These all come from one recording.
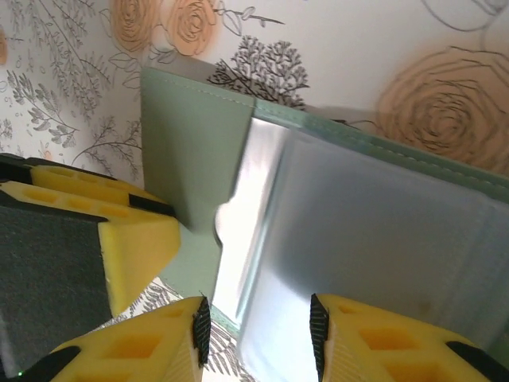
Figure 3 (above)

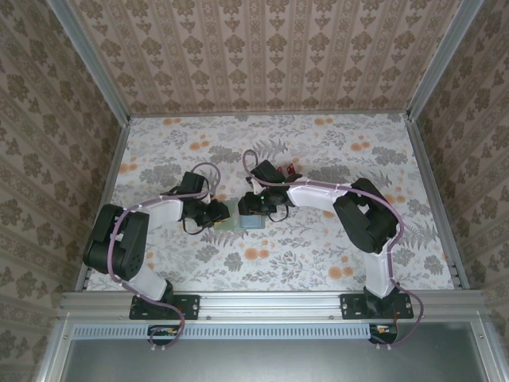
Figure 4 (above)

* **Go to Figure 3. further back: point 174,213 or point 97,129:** Point 97,129
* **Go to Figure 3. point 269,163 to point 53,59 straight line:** 17.9cm
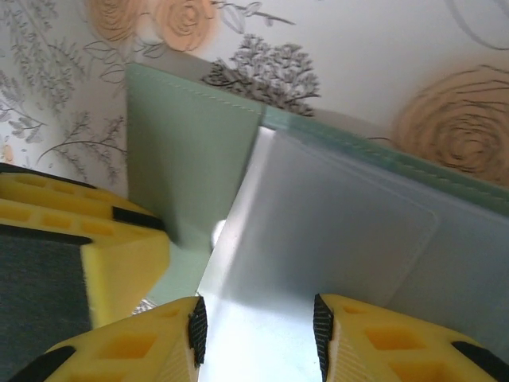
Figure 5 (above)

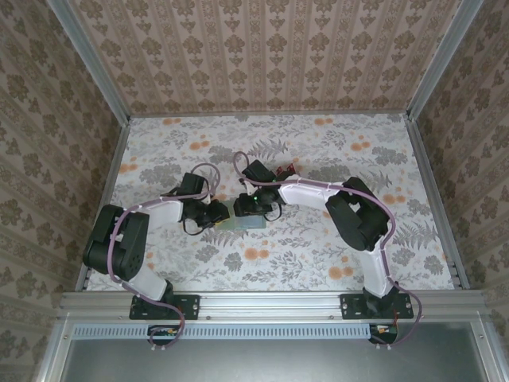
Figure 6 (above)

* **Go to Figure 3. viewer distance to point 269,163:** 11.5cm
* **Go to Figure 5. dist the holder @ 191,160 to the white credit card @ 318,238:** 5.6cm
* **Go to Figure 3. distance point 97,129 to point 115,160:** 2.5cm
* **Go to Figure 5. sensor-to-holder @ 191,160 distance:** 11.8cm
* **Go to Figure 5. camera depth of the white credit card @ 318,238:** 9.8cm
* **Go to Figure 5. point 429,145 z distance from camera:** 8.4cm
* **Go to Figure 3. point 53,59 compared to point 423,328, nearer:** Point 423,328
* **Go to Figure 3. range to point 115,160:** 17.9cm
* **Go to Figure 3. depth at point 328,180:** 10.0cm
